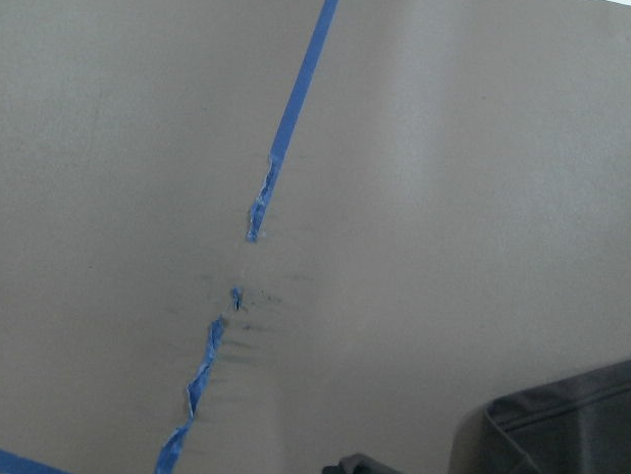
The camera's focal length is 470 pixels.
(1) Between point (x=565, y=420) and point (x=566, y=71), which is nearer the lens? Tell me briefly.
Solution: Going with point (x=565, y=420).
(2) What's the spatial distance between point (x=189, y=181) and point (x=624, y=144), in inches? Tell me briefly.
Solution: They're about 11.2 inches apart.
(3) what is distance of point (x=561, y=53) to the camera
Give it in inches. Tell me briefly.
Solution: It's 13.4 inches away.
(4) What's the z-distance of point (x=189, y=181) from the camera, in inches? Tell me briefly.
Solution: Roughly 11.6 inches.
(5) Distance of point (x=471, y=204) from the lens, in inches? Tell me briefly.
Solution: It's about 11.5 inches away.
